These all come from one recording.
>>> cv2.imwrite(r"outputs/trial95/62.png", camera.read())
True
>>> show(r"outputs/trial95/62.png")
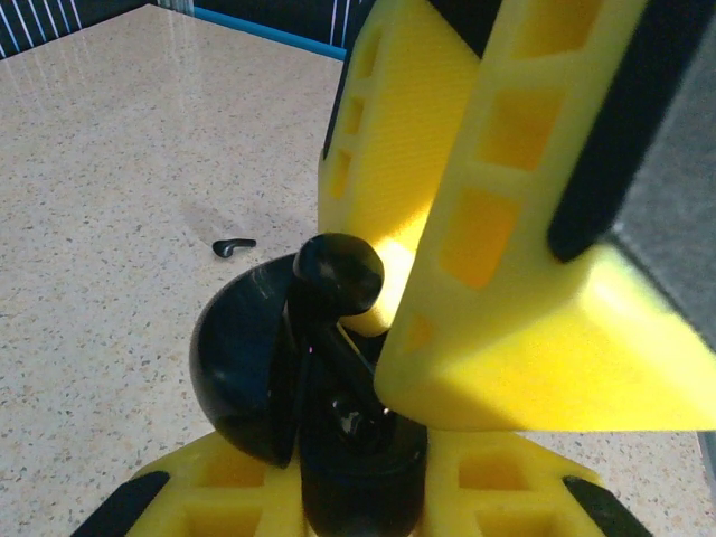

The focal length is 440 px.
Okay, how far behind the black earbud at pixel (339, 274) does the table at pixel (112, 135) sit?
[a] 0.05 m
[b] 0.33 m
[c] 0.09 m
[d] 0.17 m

b

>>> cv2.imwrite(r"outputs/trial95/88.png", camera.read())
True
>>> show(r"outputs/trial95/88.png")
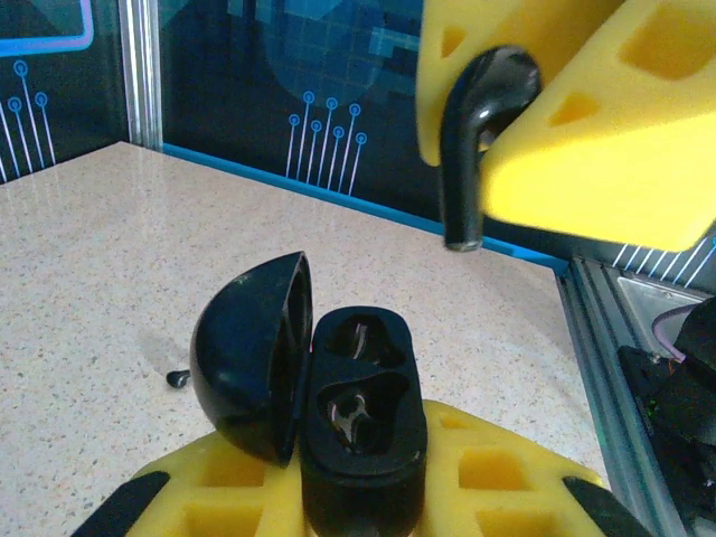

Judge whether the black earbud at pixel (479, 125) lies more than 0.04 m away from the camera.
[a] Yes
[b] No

a

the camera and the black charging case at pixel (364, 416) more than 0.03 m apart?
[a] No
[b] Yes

b

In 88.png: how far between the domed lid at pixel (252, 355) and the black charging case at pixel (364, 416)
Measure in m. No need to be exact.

0.02 m

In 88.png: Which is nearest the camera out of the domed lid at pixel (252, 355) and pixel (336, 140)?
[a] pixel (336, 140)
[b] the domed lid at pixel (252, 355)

b

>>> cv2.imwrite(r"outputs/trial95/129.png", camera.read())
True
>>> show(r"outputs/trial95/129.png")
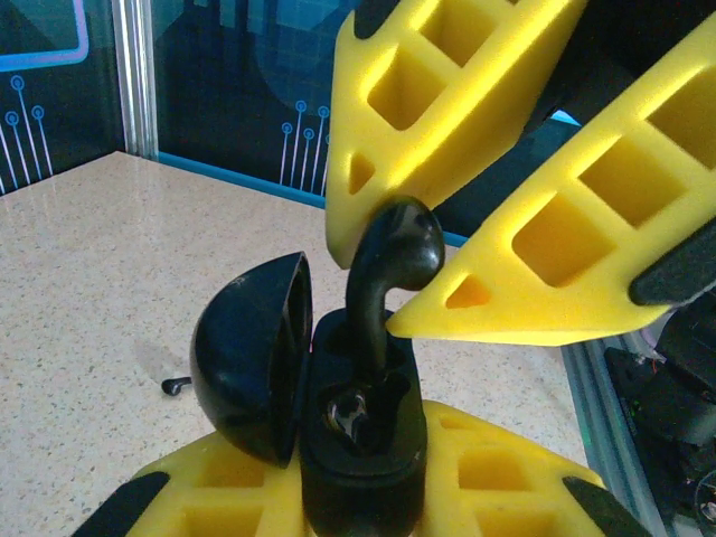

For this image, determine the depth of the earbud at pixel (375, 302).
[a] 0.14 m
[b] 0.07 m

b

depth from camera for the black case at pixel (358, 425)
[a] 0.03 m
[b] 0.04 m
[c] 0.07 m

c

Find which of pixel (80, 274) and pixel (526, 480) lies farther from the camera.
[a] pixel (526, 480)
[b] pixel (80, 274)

b

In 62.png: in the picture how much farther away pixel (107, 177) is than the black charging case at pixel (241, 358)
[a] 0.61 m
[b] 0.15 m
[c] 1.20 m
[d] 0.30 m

d

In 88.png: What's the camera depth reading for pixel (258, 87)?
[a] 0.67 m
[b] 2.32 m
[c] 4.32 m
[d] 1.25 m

a

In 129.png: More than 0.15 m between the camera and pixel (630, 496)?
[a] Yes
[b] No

a

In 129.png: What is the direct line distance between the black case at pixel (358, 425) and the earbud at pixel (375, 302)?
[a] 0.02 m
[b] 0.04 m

a

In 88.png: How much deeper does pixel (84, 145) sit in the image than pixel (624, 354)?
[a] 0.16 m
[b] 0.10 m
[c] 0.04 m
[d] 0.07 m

a

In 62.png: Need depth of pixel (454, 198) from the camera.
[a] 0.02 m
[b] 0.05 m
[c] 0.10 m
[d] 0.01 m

b

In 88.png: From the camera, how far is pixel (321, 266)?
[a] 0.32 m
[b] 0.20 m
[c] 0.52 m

c

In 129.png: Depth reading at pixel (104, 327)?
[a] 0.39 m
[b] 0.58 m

a

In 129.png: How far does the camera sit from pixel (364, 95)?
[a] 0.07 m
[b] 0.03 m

a

